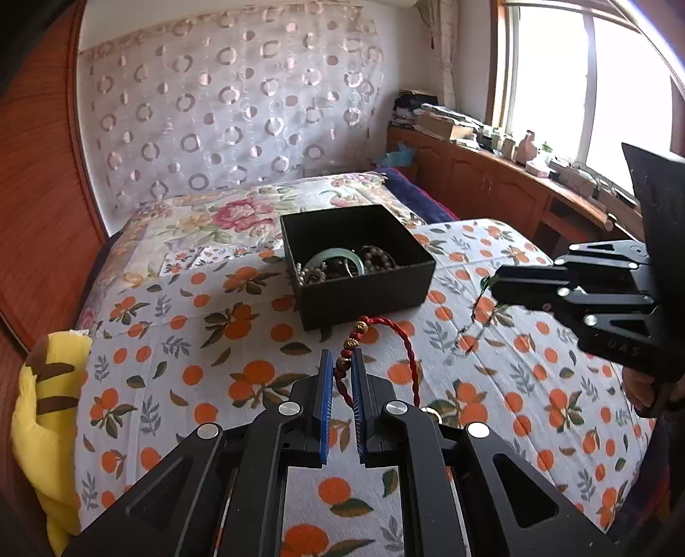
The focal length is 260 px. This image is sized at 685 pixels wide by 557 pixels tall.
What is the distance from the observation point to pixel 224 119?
1458 millimetres

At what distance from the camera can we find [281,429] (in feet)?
0.231

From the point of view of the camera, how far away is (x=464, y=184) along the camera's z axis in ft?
4.749

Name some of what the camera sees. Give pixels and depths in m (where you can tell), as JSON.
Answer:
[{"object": "black open box", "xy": [364, 295], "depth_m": 0.228}, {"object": "pale green bangle", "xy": [338, 259]}]

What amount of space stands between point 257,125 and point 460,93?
1.634 metres

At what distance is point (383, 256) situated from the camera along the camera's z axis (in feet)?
0.932

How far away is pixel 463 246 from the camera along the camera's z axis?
1.183 ft

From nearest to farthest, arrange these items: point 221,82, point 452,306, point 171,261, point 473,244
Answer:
point 452,306 → point 473,244 → point 171,261 → point 221,82

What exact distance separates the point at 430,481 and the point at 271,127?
2117 mm

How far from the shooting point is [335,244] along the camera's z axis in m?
0.323

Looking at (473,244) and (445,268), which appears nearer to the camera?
(445,268)

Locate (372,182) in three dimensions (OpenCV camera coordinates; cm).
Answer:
(16.1, -57.7, 130.4)

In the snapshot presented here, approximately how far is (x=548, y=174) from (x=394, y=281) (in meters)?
1.543

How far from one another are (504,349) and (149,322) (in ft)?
1.248

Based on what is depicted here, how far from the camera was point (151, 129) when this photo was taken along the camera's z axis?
4.053 ft

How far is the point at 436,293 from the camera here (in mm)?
283

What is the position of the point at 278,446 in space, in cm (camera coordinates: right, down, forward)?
(-1.8, 4.3, 6.3)

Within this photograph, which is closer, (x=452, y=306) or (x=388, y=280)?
(x=388, y=280)
